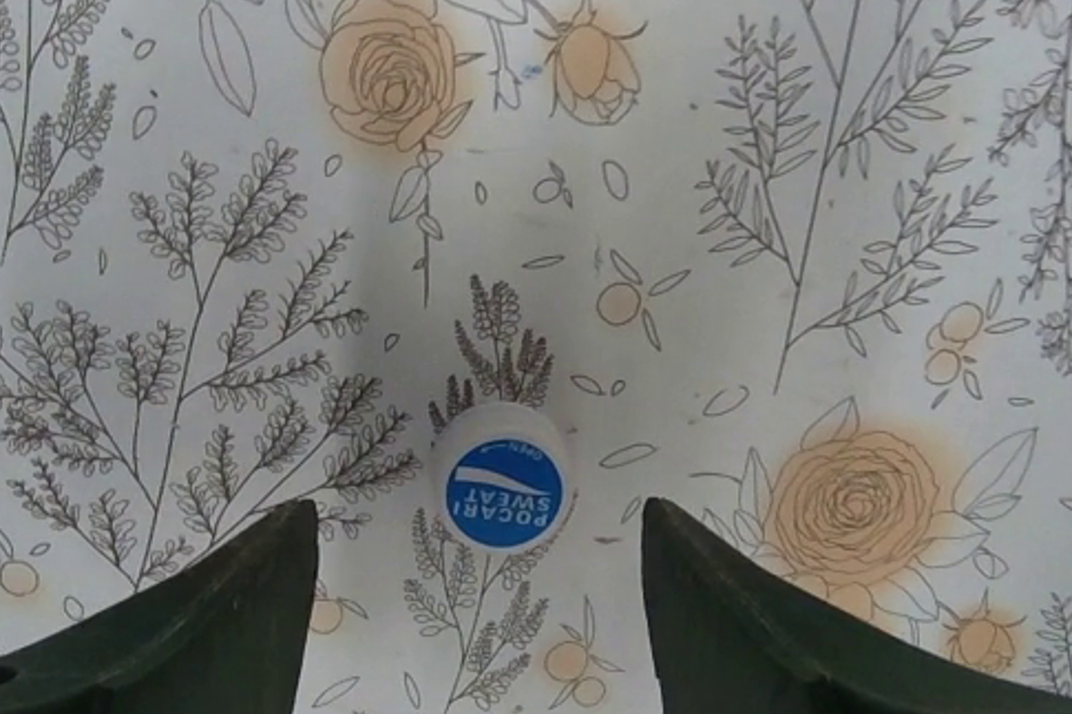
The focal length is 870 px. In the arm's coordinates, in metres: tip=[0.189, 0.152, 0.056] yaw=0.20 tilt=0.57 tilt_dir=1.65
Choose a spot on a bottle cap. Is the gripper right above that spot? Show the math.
Bottle cap: at (500, 454)
Where the gripper would land: (467, 457)
Offset right in the image ≈ 0.007 m
Offset up in the image ≈ 0.001 m
Image right, in the arm's axes = (cos(yaw), sin(yaw)) = (cos(0.20), sin(0.20)) = (0.980, 0.199)
Image up, in the arm's axes = (-sin(yaw), cos(yaw)) = (-0.199, 0.980)
Move = offset right × image right + offset up × image up = 0.007 × (0.980, 0.199) + 0.001 × (-0.199, 0.980) = (0.007, 0.002) m
Target = tip + move = (0.189, 0.152) + (0.007, 0.002) = (0.196, 0.154) m
Distance to move = √(0.007² + 0.002²) = 0.007 m
Lined up (within 0.02 m)? 0.007 < 0.02, so yes
